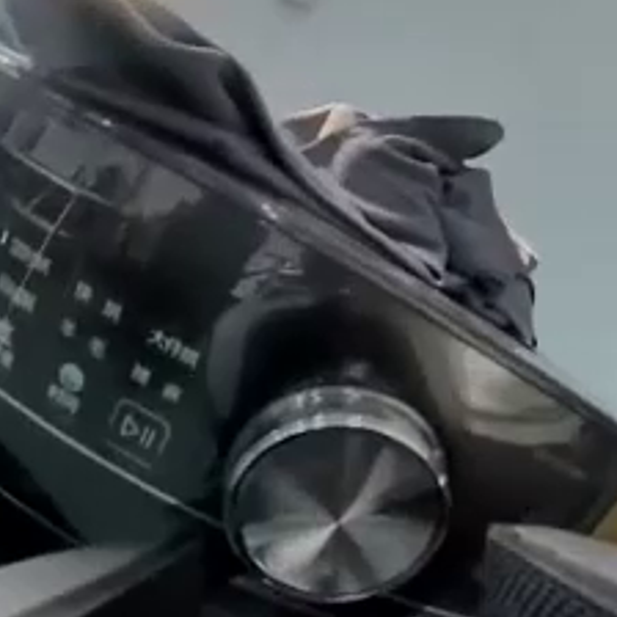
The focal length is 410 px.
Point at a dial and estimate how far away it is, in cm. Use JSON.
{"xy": [340, 494], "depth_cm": 10.2}
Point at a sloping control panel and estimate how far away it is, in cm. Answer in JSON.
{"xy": [4, 274], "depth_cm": 10.4}
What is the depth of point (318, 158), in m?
0.270
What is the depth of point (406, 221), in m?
0.245
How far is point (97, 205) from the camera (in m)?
0.103
